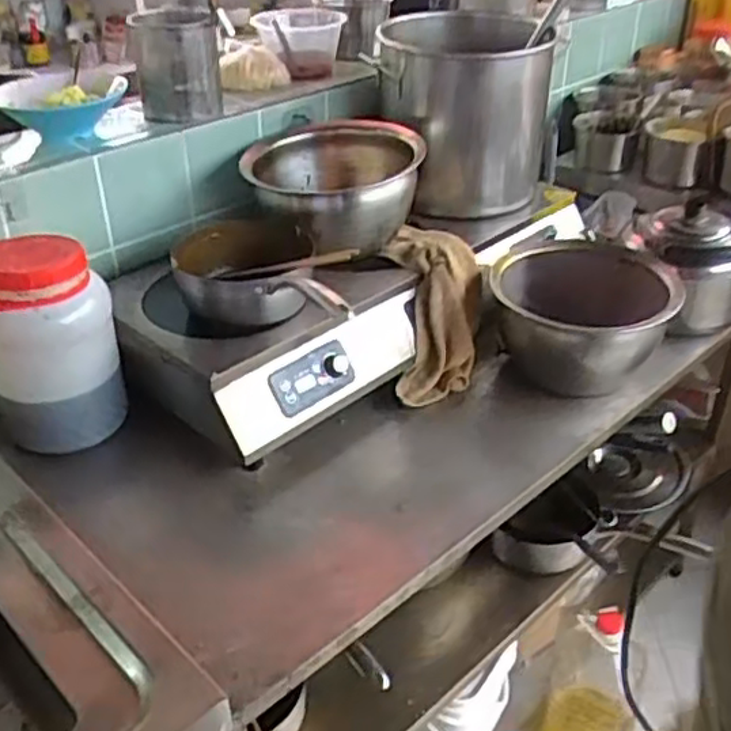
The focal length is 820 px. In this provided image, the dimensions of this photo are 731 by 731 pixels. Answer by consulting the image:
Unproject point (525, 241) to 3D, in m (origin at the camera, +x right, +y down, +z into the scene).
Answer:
(0.259, -0.201, 1.335)

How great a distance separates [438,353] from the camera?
123.5 cm

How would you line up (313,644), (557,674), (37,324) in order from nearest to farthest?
(313,644)
(37,324)
(557,674)

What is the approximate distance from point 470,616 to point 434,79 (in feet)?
2.73

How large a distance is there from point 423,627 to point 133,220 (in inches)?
30.73

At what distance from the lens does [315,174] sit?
1.36 metres

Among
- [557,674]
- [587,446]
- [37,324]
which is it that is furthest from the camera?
[557,674]

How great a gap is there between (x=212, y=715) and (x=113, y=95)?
90.0 centimetres

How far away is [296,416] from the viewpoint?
1121 millimetres

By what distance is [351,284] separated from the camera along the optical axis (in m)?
1.20

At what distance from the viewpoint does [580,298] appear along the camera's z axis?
1289mm

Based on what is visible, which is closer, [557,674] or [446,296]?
[446,296]

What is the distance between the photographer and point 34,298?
40.66 inches

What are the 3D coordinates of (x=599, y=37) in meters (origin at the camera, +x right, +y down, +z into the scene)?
(0.468, -0.656, 1.649)

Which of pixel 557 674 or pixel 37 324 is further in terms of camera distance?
pixel 557 674

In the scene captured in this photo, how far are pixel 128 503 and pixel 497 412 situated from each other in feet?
1.78

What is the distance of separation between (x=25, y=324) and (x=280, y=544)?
1.391 ft

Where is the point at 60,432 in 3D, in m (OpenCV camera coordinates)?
(-0.428, 0.094, 1.154)

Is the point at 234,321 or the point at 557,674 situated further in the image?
the point at 557,674

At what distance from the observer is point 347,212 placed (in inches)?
47.12

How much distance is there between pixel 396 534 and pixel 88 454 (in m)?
0.47

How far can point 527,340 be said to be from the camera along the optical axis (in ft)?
4.07

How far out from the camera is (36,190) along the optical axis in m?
1.13
